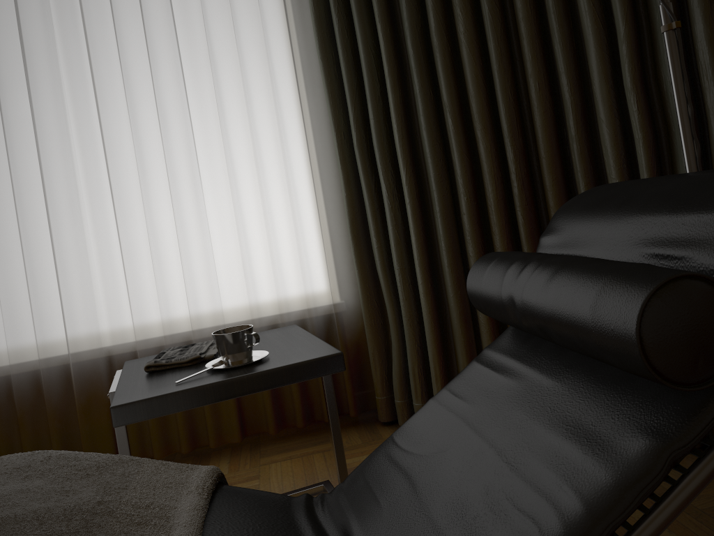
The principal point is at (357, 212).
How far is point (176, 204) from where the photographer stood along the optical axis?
2322 mm

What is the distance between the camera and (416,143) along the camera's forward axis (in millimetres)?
2187

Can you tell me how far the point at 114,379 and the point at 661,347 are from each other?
55.3 inches

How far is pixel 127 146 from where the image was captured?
92.0 inches

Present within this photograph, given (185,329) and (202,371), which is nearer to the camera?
(202,371)

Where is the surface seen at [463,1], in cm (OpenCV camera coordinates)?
(34, -68, 200)

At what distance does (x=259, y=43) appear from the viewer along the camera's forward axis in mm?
2428

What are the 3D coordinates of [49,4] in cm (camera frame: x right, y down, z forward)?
(-115, -77, 229)

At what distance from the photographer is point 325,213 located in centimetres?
241

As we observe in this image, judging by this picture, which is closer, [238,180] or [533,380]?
[533,380]

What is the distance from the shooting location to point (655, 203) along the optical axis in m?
0.91

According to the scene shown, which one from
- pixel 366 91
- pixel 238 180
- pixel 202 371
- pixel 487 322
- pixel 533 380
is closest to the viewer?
pixel 533 380

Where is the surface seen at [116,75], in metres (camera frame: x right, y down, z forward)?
(-0.91, -0.52, 2.34)

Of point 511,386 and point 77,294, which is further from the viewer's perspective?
point 77,294

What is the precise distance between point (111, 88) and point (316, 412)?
148cm

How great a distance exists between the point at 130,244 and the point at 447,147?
123cm

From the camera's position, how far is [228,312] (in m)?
2.39

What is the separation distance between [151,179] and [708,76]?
187cm

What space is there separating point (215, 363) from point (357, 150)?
3.56 feet

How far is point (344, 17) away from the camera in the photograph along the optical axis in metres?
2.27

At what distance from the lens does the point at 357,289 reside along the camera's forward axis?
2454mm

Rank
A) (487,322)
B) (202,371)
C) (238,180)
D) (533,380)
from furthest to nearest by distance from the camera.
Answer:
1. (238,180)
2. (487,322)
3. (202,371)
4. (533,380)

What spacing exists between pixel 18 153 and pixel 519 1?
184 cm
